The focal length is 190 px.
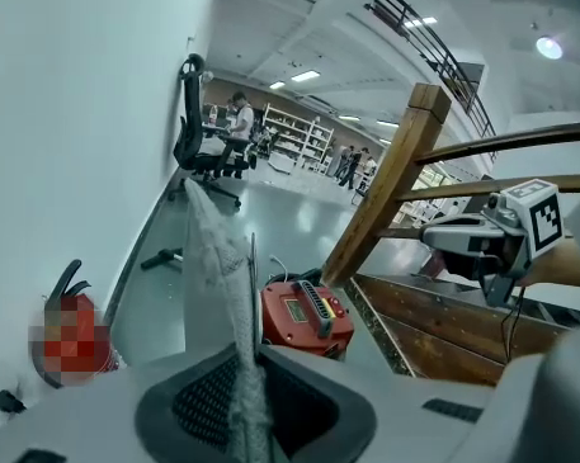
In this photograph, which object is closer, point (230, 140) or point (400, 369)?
point (400, 369)

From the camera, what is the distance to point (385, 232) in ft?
3.463

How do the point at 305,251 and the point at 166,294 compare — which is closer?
the point at 166,294

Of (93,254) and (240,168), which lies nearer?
(93,254)

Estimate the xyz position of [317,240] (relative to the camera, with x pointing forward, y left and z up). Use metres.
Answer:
(1.916, -0.277, -0.085)

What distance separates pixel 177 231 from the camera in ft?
3.739

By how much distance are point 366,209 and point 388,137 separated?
19.664 ft

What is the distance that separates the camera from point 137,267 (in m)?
0.755

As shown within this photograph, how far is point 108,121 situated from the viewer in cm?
36.9

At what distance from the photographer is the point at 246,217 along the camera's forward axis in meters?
1.719

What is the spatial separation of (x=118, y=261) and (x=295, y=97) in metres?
6.315

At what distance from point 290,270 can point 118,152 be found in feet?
3.739

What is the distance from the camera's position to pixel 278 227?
179.3cm

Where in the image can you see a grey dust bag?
(215, 250)

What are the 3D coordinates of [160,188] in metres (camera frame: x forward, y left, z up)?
(1.268, 0.985, 0.366)

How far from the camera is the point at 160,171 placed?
1.182 metres

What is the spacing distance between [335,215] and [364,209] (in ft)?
6.276

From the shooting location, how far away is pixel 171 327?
0.604m
